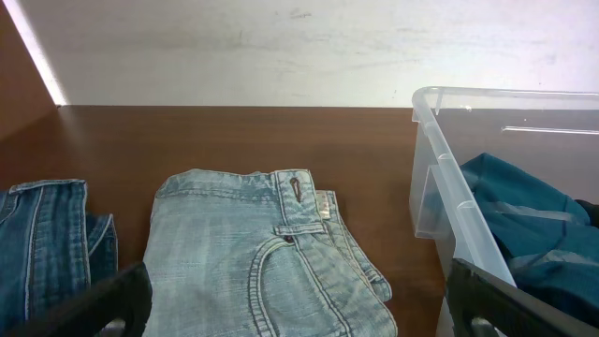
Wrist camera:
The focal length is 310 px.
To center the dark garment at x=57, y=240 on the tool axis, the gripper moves 21.2 cm to the left and 9.9 cm down.
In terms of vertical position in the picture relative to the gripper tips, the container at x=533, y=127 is further up.
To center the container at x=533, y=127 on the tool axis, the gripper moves 24.7 cm to the right and 2.8 cm down.
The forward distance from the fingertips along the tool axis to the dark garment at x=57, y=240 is 13.7 cm.
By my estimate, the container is 31.8 cm from the camera.
